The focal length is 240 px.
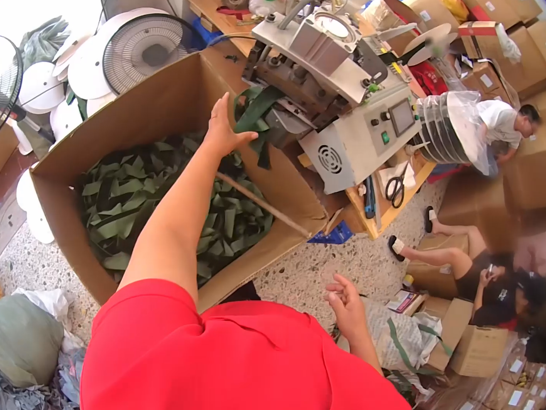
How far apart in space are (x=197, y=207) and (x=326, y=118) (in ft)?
0.940

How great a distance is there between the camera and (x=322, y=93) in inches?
15.44

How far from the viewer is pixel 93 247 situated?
571 millimetres

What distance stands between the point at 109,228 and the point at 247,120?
48.3 centimetres

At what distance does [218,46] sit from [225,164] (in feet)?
1.591

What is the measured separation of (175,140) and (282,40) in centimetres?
85.0

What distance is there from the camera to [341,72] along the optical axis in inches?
12.51

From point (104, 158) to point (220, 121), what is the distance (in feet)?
1.723

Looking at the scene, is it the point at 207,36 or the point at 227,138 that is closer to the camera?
the point at 227,138

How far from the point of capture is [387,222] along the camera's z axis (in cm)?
71.2

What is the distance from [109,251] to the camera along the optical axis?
0.563 m

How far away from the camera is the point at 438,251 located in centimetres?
145.7

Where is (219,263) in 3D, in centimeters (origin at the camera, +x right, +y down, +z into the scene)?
(-18.5, 20.3, 79.1)

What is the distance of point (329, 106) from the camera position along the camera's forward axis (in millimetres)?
394

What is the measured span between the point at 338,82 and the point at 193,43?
88.9cm

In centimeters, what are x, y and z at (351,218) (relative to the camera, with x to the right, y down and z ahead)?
(25.5, 4.0, 74.8)

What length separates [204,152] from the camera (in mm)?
413

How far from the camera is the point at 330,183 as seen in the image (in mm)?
601

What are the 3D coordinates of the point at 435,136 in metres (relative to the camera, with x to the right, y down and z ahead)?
(0.622, -0.267, 0.725)
